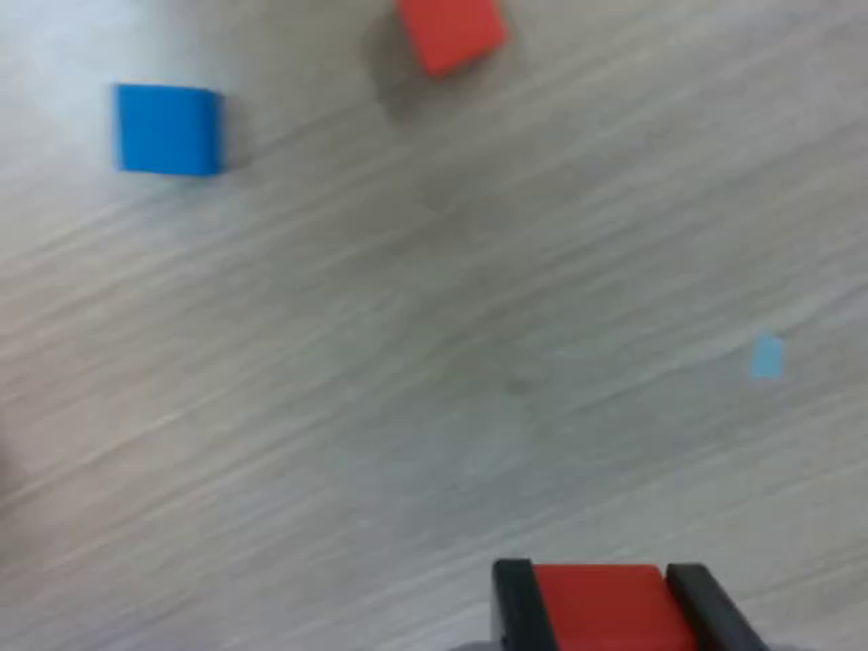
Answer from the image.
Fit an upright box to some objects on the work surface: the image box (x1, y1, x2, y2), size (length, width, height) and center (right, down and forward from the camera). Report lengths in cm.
- blue cube: [115, 84, 222, 176], [2.7, 2.4, 2.6], [-7.8, -6.0, 25.5] cm

